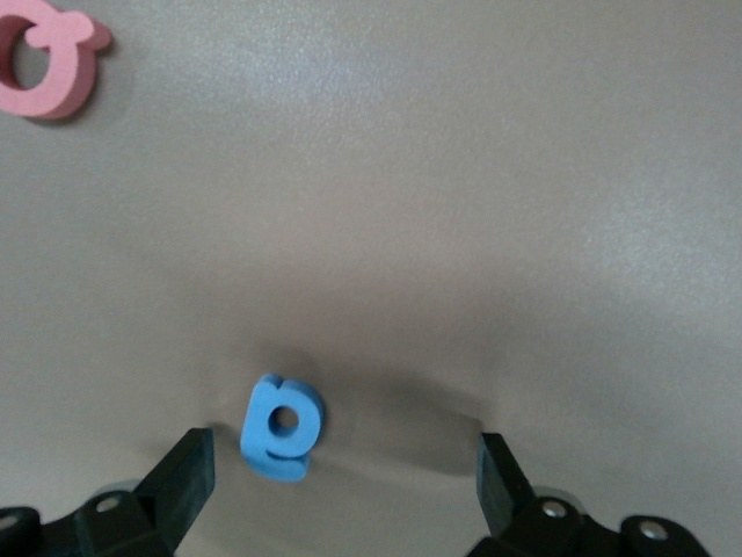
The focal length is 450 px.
Relative to the camera, the small blue letter sits at a depth of 14 centimeters.
Relative to the gripper, the small blue letter is on the left.
To line the gripper up with the small blue letter in its own frame, it must move 1 centimeter up.
